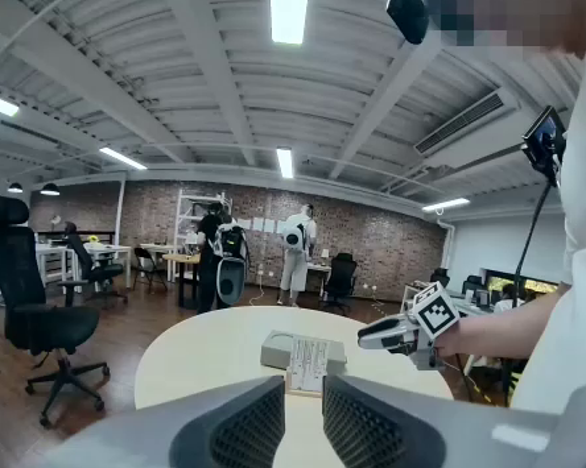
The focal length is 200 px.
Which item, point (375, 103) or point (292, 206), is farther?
point (292, 206)

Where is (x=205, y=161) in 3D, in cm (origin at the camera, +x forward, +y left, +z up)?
(451.4, 203.9, 176.0)

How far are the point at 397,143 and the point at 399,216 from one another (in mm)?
2166

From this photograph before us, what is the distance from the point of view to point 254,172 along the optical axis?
4.17 meters

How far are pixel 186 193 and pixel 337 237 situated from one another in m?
3.58

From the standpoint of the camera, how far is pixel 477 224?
3.61 m

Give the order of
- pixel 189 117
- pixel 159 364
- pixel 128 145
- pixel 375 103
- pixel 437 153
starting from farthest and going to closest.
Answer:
pixel 128 145, pixel 189 117, pixel 437 153, pixel 375 103, pixel 159 364

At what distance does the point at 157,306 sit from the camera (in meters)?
2.38

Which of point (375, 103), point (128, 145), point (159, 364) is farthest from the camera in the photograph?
point (128, 145)

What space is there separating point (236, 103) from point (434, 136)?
7.955 feet

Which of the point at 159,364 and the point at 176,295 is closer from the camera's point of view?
the point at 159,364

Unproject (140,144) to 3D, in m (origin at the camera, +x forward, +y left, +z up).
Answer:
(3.153, 2.769, 1.771)

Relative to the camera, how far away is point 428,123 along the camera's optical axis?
218.3 centimetres

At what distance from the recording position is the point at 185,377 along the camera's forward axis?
0.38 metres

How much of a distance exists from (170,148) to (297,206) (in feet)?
9.06

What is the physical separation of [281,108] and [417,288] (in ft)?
11.45

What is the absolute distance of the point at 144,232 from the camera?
426.9cm

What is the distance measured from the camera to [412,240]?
176.77 inches

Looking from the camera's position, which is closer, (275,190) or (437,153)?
(437,153)

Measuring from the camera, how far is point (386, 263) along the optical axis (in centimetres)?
446.4

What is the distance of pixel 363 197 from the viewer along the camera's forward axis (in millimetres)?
4359

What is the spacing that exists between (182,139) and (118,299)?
10.208ft

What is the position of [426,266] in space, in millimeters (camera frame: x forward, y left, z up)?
(4488, -3432, -730)
